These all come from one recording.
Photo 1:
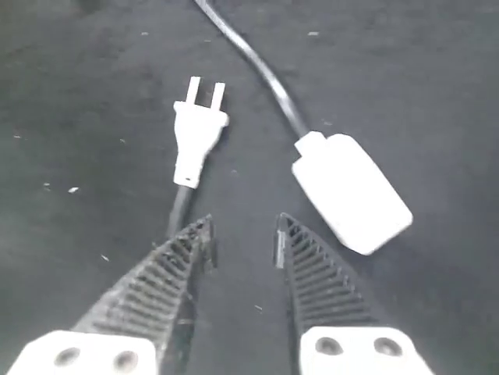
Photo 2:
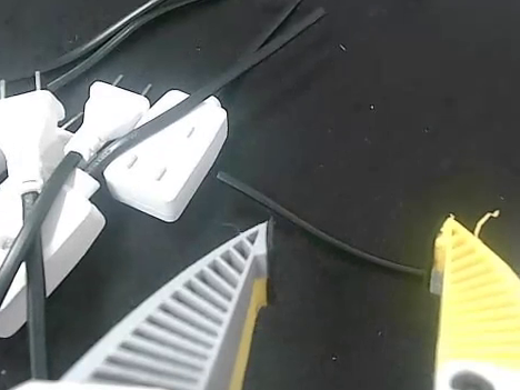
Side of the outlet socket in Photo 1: right.
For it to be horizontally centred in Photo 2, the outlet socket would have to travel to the right.
